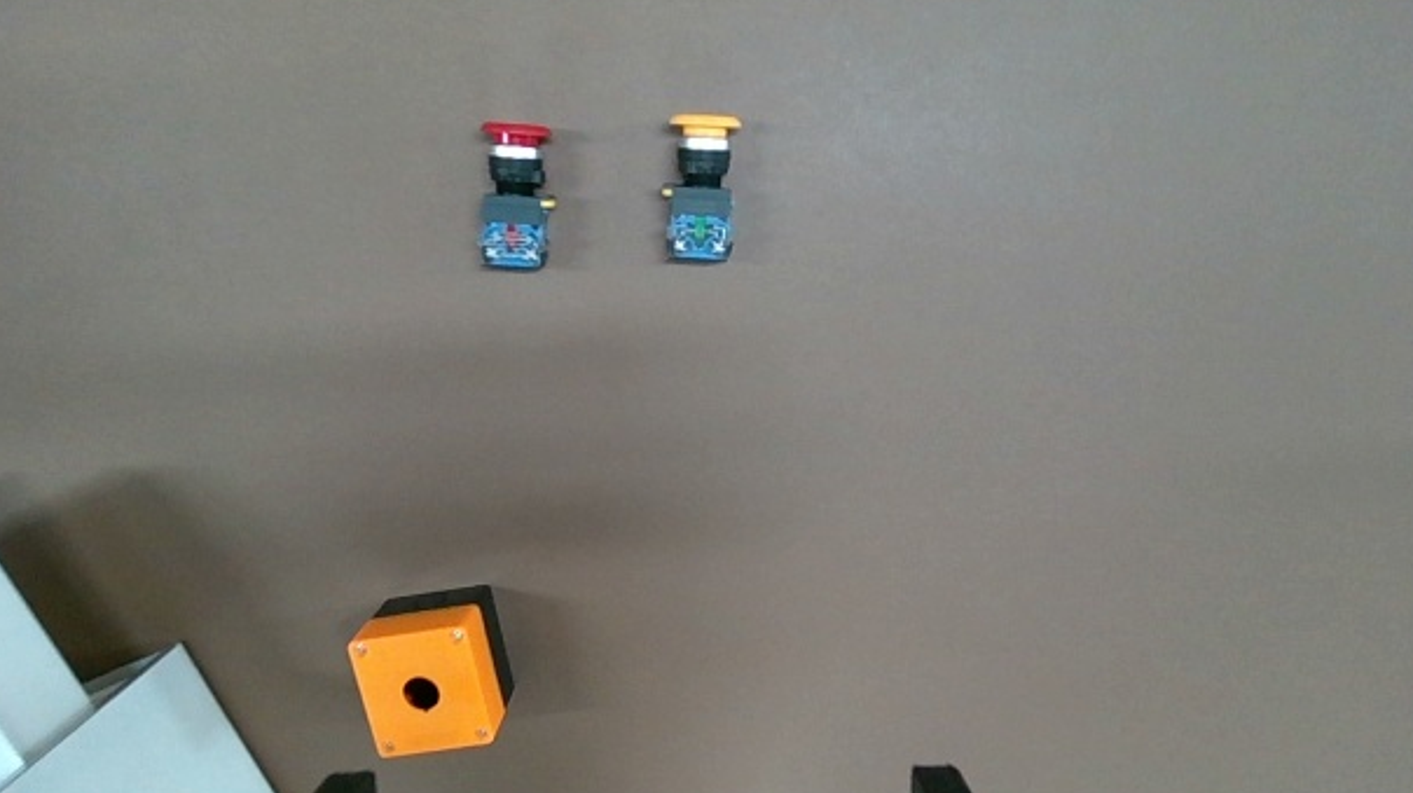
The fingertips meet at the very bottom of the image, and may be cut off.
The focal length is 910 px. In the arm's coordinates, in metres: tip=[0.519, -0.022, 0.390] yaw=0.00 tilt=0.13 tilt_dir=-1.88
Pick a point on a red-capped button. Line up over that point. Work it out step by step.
Red-capped button: at (513, 192)
Where the gripper would land: (707, 397)
Offset right in the picture ≈ -0.105 m
Offset up in the picture ≈ 0.119 m
Picture right, in the arm's axes = (cos(yaw), sin(yaw)) = (cos(0.00), sin(0.00)) = (1.000, 0.000)
Picture up, in the arm's axes = (-sin(yaw), cos(yaw)) = (0.000, 1.000)
Move = offset right × picture right + offset up × picture up = -0.105 × (1.000, 0.000) + 0.119 × (0.000, 1.000) = (-0.105, 0.119) m
Target = tip + move = (0.519, -0.022) + (-0.105, 0.119) = (0.414, 0.097) m
Distance to move = √((-0.105)² + 0.119²) = 0.159 m
Lined up already (within 0.02 m)? 0.159 ≥ 0.02, so no
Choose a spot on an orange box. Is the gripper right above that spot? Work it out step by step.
Orange box: at (429, 679)
Where the gripper would land: (707, 397)
Offset right in the picture ≈ -0.161 m
Offset up in the picture ≈ -0.156 m
Picture right, in the arm's axes = (cos(yaw), sin(yaw)) = (cos(0.00), sin(0.00)) = (1.000, 0.000)
Picture up, in the arm's axes = (-sin(yaw), cos(yaw)) = (0.000, 1.000)
Move = offset right × picture right + offset up × picture up = -0.161 × (1.000, 0.000) + (-0.156) × (0.000, 1.000) = (-0.161, -0.156) m
Target = tip + move = (0.519, -0.022) + (-0.161, -0.156) = (0.358, -0.178) m
Distance to move = √((-0.161)² + (-0.156)²) = 0.224 m
Lined up (within 0.02 m)? 0.224 ≥ 0.02, so no
